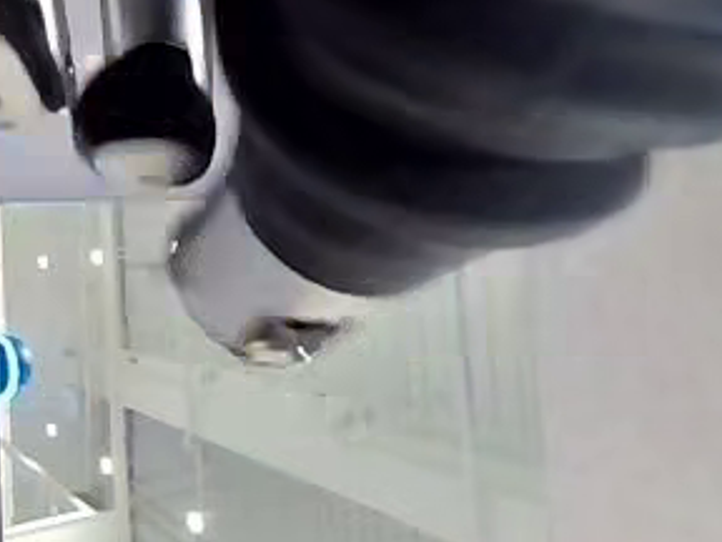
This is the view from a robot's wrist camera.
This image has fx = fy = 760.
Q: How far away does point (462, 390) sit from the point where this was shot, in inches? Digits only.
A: 33.9
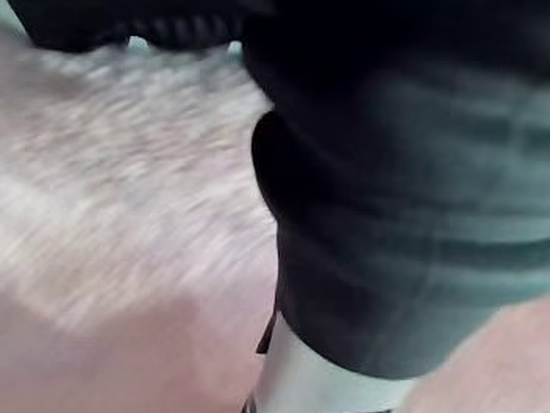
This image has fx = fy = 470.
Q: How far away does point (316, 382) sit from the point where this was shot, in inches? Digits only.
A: 2.9
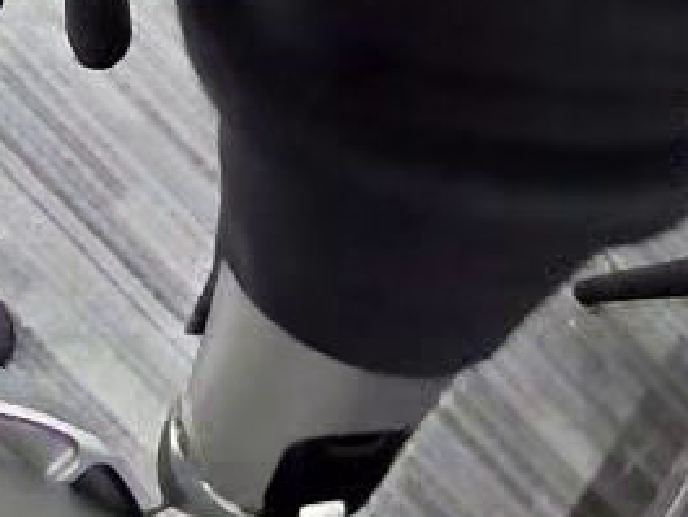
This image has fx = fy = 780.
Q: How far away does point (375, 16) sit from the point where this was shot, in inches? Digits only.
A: 2.4
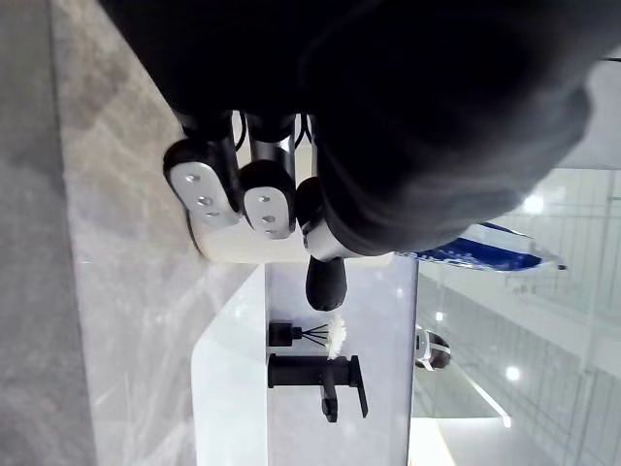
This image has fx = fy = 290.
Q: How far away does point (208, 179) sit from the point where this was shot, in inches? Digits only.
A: 3.9
